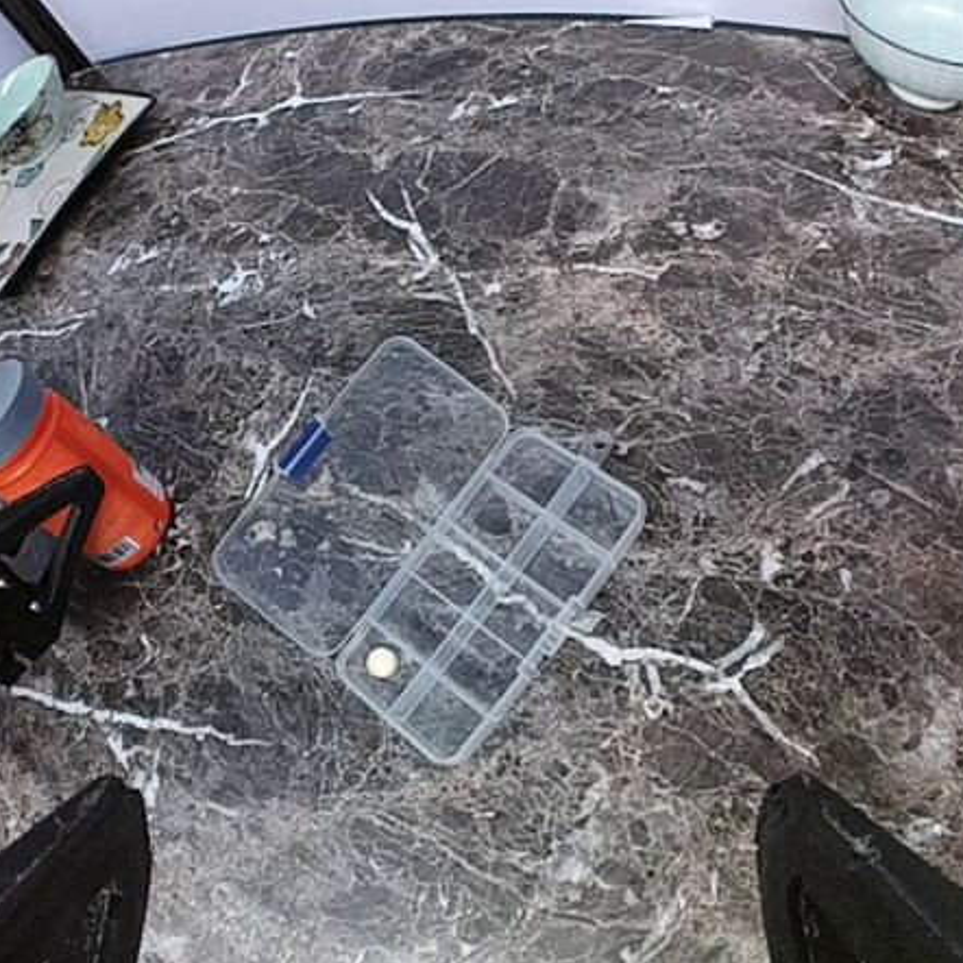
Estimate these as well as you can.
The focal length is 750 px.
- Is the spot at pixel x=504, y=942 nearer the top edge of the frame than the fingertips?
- No.
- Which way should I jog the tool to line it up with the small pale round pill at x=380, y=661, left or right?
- Left.
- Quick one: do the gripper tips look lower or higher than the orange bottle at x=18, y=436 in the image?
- Lower.
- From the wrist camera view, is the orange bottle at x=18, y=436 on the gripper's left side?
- Yes.
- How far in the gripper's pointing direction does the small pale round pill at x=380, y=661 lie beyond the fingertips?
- About 16.6 centimetres.
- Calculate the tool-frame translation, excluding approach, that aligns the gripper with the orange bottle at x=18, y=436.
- 18.0 centimetres to the left, then 2.6 centimetres down.
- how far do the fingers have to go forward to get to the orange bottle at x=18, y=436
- About 18.7 centimetres.
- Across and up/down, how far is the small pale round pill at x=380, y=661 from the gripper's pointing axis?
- 2.9 centimetres to the left, then 11.6 centimetres down.
